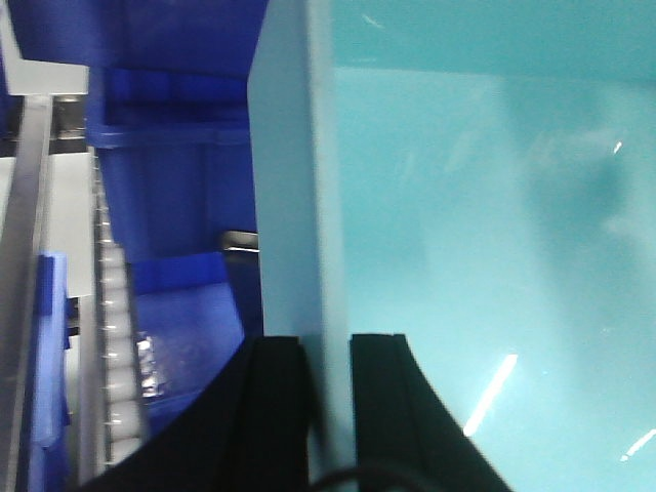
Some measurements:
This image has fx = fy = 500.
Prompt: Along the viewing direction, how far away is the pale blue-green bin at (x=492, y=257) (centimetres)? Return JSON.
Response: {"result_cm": 21.6}

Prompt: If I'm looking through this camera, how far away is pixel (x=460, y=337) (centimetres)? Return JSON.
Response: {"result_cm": 21.0}

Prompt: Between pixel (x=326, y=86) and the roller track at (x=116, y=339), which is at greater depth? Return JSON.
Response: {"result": "roller track at (x=116, y=339)"}

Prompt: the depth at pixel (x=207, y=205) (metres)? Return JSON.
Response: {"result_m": 0.557}

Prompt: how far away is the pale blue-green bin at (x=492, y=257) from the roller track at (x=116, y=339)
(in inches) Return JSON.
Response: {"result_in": 17.3}

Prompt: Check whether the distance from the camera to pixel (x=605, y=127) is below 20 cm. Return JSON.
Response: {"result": false}

